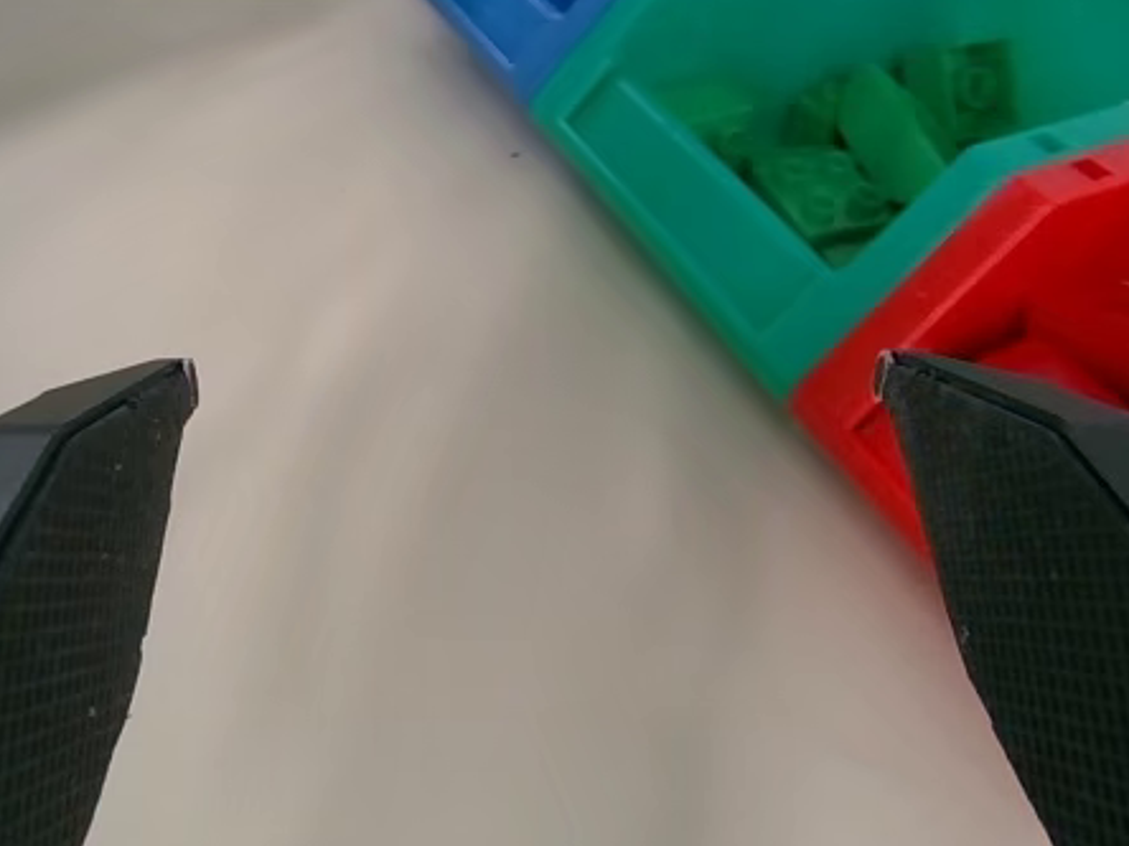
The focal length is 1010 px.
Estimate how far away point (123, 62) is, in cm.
34.0
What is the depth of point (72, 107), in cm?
31.9
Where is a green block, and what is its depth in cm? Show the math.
Position in the image: (901, 148)
Opposite edges: (856, 158), (921, 106)
Span in the image = sqrt((921 - 856)**2 + (158 - 106)**2) = 83 px
True span ~ 2.3 cm
Depth = focal length * true span / span in the image = 1010 * 2.3 / 83 = 28.0 cm
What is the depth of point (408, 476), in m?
0.229
